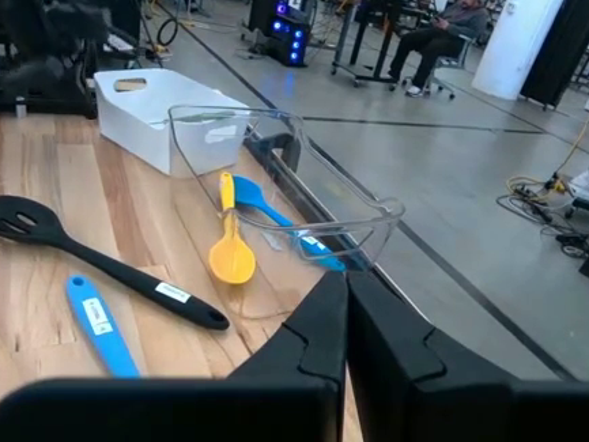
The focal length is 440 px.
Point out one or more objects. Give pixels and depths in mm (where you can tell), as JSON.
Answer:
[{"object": "black slotted spoon", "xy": [83, 250], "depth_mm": 400}, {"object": "clear plastic tub", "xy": [275, 172]}]

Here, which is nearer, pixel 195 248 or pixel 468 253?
pixel 195 248

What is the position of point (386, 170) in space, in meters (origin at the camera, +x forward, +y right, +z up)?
(3.113, 0.655, 0.356)

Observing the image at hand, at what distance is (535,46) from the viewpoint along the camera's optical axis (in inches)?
202.61

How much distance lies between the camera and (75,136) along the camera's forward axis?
61.4 centimetres

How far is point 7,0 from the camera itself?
45.7 centimetres

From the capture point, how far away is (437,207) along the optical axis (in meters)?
2.793

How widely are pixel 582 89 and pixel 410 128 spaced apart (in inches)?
140.06

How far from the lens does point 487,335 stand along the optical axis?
1.841 m

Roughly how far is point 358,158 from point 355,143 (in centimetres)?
28.1

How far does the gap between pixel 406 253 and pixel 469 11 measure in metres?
3.513

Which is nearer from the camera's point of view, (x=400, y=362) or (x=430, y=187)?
(x=400, y=362)

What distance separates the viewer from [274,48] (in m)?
5.013

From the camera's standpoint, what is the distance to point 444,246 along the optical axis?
2392mm

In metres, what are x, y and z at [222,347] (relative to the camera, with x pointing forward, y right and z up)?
(0.361, -0.058, -0.102)

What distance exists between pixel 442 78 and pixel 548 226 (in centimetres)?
378.8

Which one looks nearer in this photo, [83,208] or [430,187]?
[83,208]

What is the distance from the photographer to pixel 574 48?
5.147 metres
